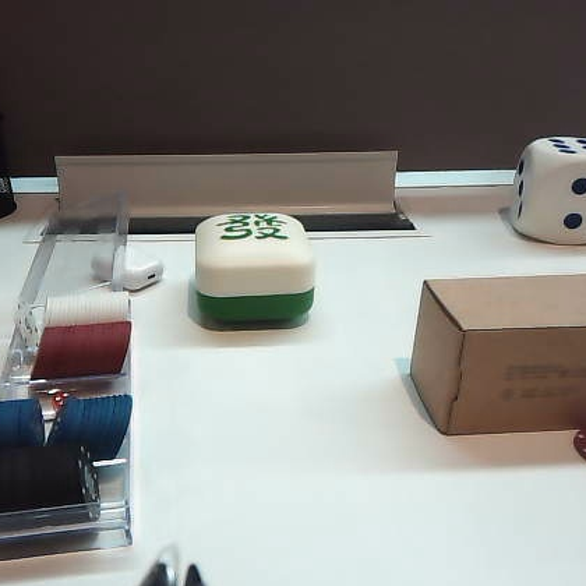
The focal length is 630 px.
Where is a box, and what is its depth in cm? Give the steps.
Position in the image: (560, 352)
Edges: (538, 277), (544, 430)
Size in the image = sqrt((544 - 538)^2 + (430 - 277)^2) = 153 px
Physical size ≈ 8.8 cm
Depth = focal length * physical size / size in the image = 630 * 8.8 / 153 = 36.2 cm
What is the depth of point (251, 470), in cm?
33.3
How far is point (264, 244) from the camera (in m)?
0.443
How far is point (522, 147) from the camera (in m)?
0.720
